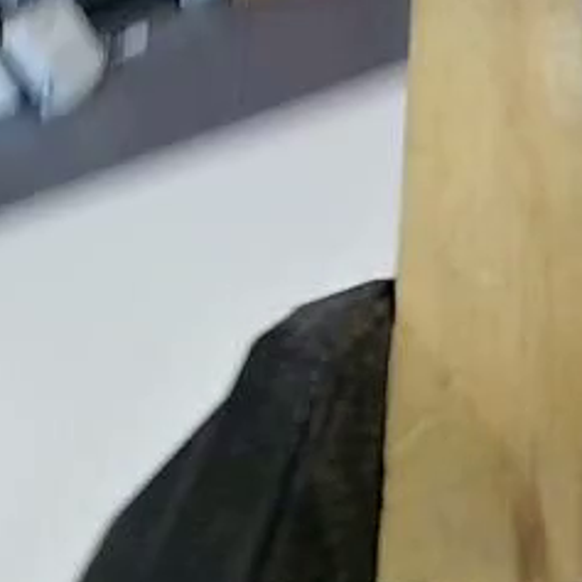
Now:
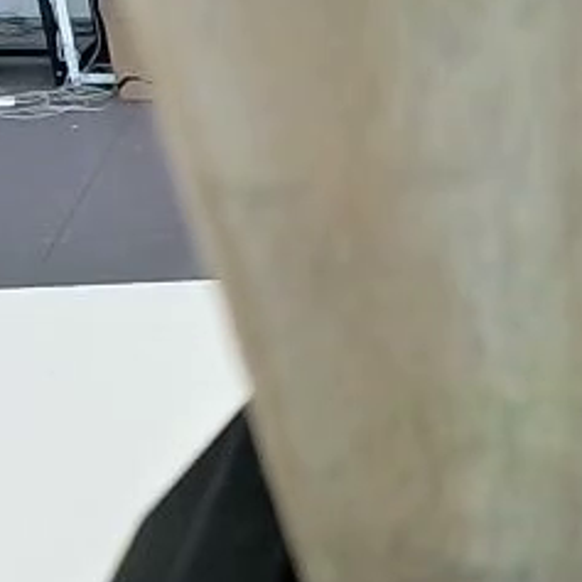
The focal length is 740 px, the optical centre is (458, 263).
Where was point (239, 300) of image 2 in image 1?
moved
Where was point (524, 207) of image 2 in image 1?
moved
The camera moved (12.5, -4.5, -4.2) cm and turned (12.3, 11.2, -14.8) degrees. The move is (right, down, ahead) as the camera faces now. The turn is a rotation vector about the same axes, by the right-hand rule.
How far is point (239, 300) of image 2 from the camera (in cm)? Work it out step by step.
In image 1: it moved, so can't triangulate
Depth ≈ 5.3 cm
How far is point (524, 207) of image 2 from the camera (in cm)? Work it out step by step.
In image 1: it moved, so can't triangulate
Depth ≈ 5.1 cm
